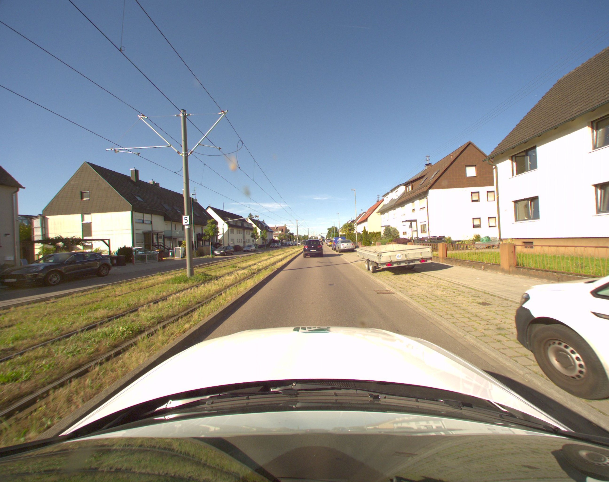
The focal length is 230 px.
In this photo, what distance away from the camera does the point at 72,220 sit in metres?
28.5

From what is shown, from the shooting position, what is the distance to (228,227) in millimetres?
58660

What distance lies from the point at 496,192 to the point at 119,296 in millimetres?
20449

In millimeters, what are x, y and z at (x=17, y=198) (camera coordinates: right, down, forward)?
(-22345, -3093, 17507)

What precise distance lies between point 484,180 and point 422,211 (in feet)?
21.1

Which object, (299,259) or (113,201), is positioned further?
(113,201)

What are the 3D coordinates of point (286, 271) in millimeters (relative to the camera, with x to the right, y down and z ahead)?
(-1131, 1607, 11879)

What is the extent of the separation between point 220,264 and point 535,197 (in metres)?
20.5

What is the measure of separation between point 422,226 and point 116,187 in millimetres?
38613

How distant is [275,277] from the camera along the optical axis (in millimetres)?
9739

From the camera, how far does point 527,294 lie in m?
2.55

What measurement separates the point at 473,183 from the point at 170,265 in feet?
101

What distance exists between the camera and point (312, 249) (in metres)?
19.9

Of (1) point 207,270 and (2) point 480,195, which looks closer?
(1) point 207,270

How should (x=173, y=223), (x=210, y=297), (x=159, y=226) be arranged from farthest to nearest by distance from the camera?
(x=173, y=223) > (x=159, y=226) > (x=210, y=297)

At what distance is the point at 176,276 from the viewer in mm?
10846

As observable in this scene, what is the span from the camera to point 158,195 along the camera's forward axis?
38.2m

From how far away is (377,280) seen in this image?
27.8 feet

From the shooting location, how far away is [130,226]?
28.2 metres

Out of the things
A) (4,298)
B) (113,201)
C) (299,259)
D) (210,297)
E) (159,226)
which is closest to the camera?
(210,297)

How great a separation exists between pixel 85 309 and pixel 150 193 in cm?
3749

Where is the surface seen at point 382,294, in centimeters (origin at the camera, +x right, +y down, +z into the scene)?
(202, 149, 626)

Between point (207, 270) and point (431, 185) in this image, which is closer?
point (207, 270)
